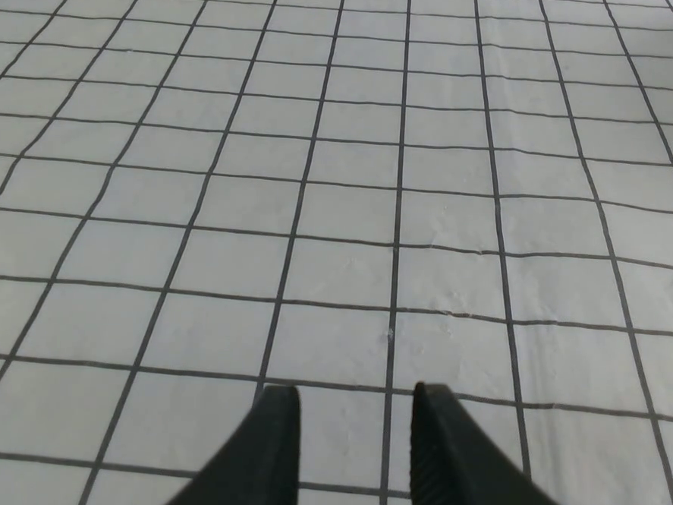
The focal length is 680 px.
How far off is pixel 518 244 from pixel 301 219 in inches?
4.05

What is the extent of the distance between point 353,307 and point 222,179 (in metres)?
0.11

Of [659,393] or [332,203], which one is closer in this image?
[659,393]

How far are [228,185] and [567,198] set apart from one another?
171 millimetres

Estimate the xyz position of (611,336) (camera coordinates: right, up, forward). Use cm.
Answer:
(11.3, -3.5, 28.4)

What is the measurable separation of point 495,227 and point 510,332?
0.06 metres

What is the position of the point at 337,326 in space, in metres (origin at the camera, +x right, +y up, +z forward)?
(0.000, -0.031, 0.282)

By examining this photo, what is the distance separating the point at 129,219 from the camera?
0.32 m

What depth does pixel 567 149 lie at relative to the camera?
1.239 ft

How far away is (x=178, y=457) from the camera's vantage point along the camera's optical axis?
238mm

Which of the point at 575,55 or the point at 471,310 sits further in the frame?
the point at 575,55

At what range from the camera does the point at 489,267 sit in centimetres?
31.0

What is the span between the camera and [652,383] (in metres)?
0.27

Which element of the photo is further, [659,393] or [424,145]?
[424,145]

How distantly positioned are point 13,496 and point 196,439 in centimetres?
6.1

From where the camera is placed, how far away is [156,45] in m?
0.44

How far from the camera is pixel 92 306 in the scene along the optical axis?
28.5 cm

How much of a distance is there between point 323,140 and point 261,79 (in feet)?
0.24

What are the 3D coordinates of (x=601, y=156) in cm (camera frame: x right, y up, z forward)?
(14.3, 5.2, 37.4)

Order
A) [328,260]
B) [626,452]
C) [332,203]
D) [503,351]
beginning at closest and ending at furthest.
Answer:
1. [626,452]
2. [503,351]
3. [328,260]
4. [332,203]

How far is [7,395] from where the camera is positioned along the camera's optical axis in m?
0.25

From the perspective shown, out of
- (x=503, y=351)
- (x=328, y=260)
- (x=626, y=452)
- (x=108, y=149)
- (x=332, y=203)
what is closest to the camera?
(x=626, y=452)

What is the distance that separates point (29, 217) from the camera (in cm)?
32.2
